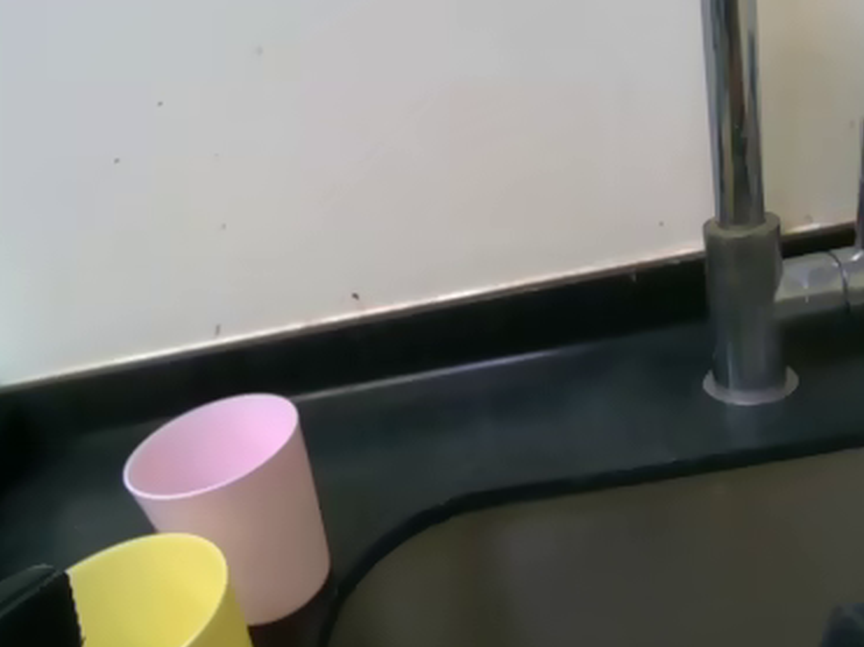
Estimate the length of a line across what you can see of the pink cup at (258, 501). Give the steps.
True size ~ 10.0 cm
Opposite edges: (177, 416), (326, 573)
Size in the image = sqrt((326 - 177)**2 + (573 - 416)**2) = 216 px
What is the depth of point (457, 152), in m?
0.46
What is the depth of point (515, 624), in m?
0.39
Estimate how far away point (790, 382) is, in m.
0.40
